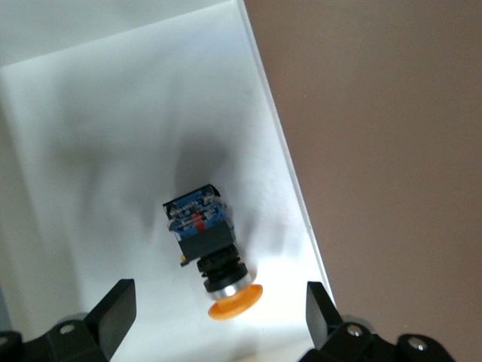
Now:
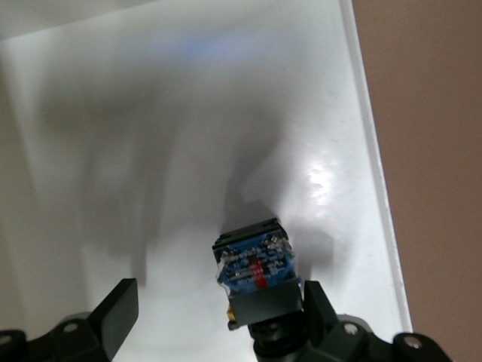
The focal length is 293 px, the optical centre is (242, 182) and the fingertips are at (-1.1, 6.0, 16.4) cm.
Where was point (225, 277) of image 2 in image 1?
[174, 226]
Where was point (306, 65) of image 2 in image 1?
[226, 74]
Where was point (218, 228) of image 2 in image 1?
[172, 197]
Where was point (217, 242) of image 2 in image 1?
[167, 202]
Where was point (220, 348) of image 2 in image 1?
[177, 285]
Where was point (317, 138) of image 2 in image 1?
[239, 125]
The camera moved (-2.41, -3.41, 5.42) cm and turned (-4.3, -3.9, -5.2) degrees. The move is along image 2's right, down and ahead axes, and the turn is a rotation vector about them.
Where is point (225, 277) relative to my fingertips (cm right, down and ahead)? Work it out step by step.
Match in image 1: (174, 226)
Lens distortion: small
Corrected for the turn = (174, 226) rotated by (4.3, 3.9, 5.2) degrees = (193, 198)
Parallax in y = 198 - 277 = -79 px
Pixels from centre = 198 - 182 = 16 px
Depth = (focal length × move down - pixels from centre × move ahead) / parallax = (293 × (-3.41) - 16 × 5.42) / (-79) = (-999.13 - 86.72) / (-79) = -1085.85 / (-79) = 13.7 cm
Right of the camera = (x - centre x) × depth / focal length = (225 - 242) × 13.7 / 293 = -0.8 cm
Down from the camera = (y - centre y) × depth / focal length = (277 - 182) × 13.7 / 293 = 4.4 cm
Offset = (right, down, depth) - fingertips = (-0.8, 4.4, 13.7) - (-1.1, 6.0, 16.4) = (0.3, -1.6, -2.7) cm
Is that point where the fingertips would close? maybe
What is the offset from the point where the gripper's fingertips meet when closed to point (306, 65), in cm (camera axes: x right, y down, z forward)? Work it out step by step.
Match in image 1: (226, 74)
Lens distortion: small
Corrected for the turn = (226, 74) rotated by (4.3, 3.9, 5.2) degrees = (257, 48)
Parallax in x = 257 - 306 = -49 px
Pixels from centre = 257 - 242 = 15 px
Depth = (focal length × move right - pixels from centre × move ahead) / parallax = (293 × (-2.41) - 15 × 5.42) / (-49) = (-706.13 - 81.3) / (-49) = -787.43 / (-49) = 16.1 cm
Right of the camera = (x - centre x) × depth / focal length = (306 - 242) × 16.1 / 293 = 3.5 cm
Down from the camera = (y - centre y) × depth / focal length = (65 - 182) × 16.1 / 293 = -6.4 cm
Offset = (right, down, depth) - fingertips = (3.5, -6.4, 16.1) - (-1.1, 6.0, 16.4) = (4.6, -12.4, -0.3) cm
Is that point where the fingertips would close? no
